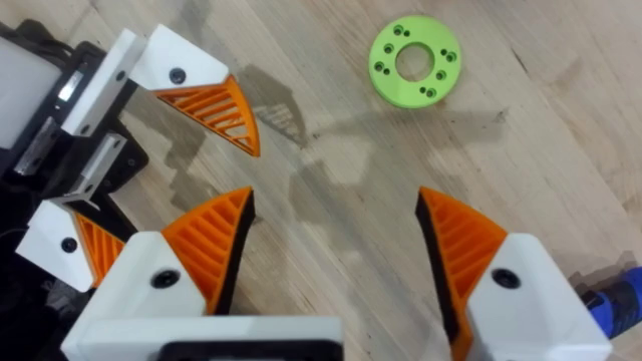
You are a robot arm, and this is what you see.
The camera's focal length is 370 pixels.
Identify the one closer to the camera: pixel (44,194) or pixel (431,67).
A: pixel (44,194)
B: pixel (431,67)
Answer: A
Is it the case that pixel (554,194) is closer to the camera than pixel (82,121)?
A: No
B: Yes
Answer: A
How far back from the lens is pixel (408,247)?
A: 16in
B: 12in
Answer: A
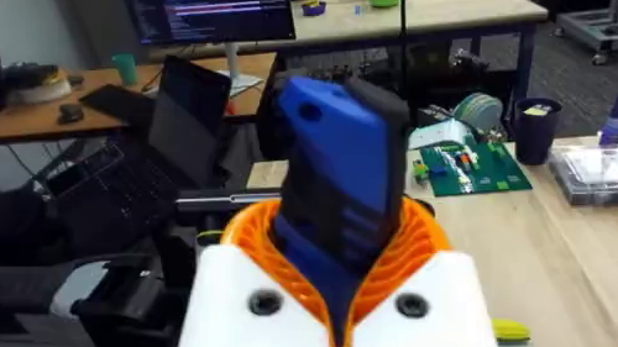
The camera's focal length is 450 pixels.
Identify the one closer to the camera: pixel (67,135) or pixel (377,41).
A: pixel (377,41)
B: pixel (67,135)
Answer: B
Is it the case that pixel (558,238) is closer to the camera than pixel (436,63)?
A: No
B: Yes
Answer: B
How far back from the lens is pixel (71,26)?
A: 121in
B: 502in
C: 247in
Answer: A
